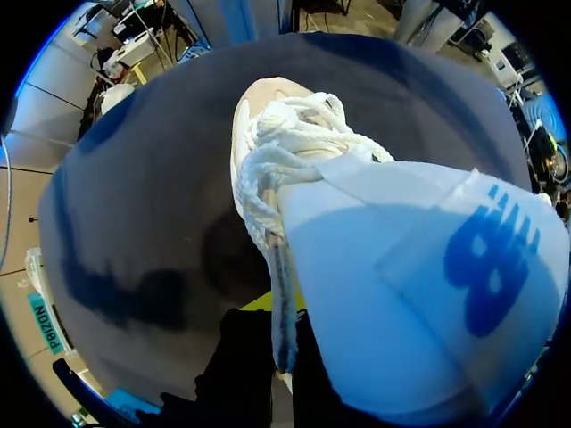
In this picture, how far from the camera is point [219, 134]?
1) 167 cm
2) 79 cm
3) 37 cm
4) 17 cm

4

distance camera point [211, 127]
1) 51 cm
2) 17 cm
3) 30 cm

2

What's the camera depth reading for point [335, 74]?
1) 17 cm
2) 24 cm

1

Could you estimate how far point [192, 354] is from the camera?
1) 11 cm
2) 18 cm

2

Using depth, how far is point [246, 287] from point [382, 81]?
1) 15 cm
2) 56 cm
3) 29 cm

3

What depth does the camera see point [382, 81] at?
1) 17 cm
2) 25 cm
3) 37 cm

1

